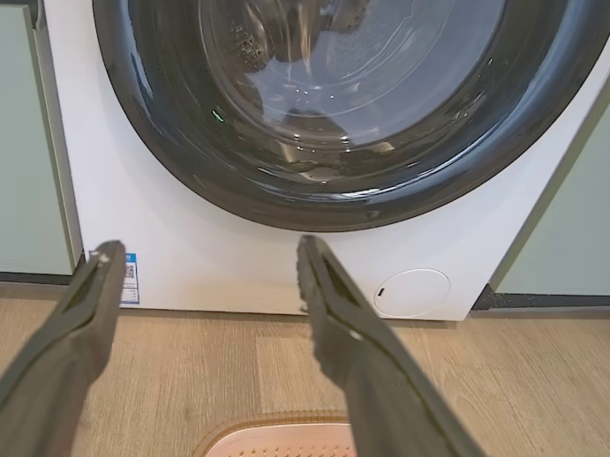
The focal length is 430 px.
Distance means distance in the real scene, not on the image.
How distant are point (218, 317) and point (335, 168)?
0.341 m

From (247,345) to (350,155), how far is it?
34.4 centimetres

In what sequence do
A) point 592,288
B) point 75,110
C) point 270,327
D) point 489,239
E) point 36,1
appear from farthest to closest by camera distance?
point 592,288, point 270,327, point 489,239, point 75,110, point 36,1

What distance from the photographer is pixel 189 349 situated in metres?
0.651

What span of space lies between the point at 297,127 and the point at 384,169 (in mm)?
112

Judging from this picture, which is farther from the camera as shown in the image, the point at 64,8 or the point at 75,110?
the point at 75,110

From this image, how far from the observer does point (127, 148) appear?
1.543 ft

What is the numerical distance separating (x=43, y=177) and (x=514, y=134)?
549 millimetres

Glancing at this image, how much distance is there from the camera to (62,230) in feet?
1.798

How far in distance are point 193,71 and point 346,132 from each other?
0.190 metres

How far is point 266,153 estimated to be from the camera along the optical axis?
49.5cm

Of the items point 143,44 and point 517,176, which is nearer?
point 143,44

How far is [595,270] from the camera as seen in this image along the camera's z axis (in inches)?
30.12

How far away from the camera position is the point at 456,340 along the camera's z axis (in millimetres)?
778

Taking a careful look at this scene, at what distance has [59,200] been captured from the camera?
1.691 ft

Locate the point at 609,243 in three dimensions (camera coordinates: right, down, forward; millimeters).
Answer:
(450, 21, 728)

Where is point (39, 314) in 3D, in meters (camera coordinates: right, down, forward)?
(-0.430, 0.144, 0.647)

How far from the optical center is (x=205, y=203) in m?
0.536

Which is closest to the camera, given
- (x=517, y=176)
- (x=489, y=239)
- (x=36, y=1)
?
(x=36, y=1)

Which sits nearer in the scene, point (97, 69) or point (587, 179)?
point (97, 69)

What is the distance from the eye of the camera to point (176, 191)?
20.39 inches

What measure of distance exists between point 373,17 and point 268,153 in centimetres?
18.0

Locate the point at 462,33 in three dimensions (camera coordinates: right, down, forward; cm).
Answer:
(15.9, -20.0, 46.1)
